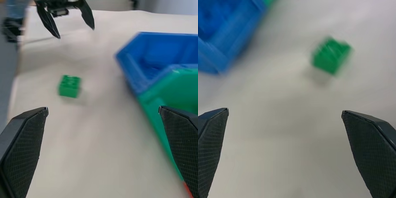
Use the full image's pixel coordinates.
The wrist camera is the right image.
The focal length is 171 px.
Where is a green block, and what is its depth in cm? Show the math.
Pixel: (331, 55)
Endpoints: (319, 69), (340, 41)
Span in pixels = sqrt((340 - 319)^2 + (69 - 41)^2) = 35 px
Real span: about 3.9 cm
Depth = focal length * real span / span in pixels = 171 * 3.9 / 35 = 19.1 cm
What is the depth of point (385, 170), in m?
0.064
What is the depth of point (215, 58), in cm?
18.3
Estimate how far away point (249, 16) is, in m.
0.215
